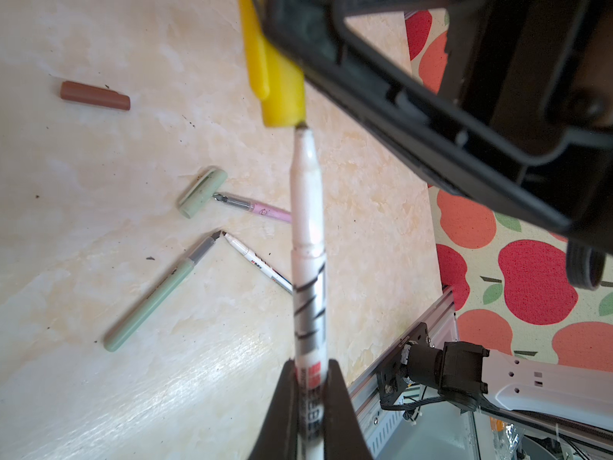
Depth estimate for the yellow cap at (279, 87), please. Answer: 5.9 cm
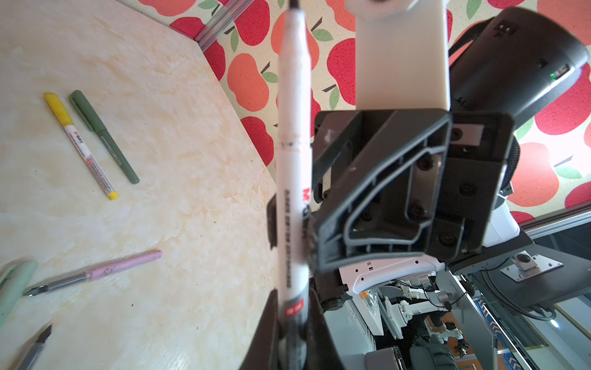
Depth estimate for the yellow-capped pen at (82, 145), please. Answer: 26.2 cm
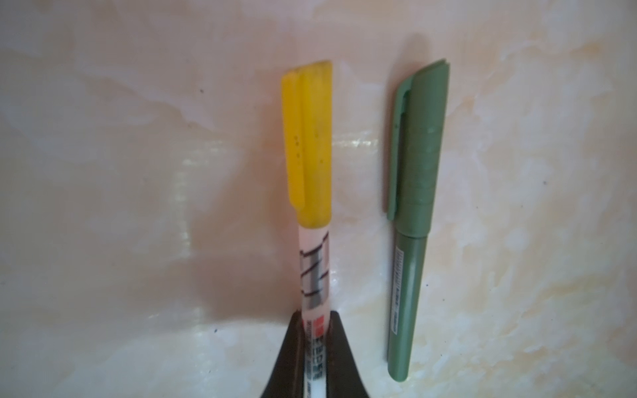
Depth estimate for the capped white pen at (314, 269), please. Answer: 7.2 cm
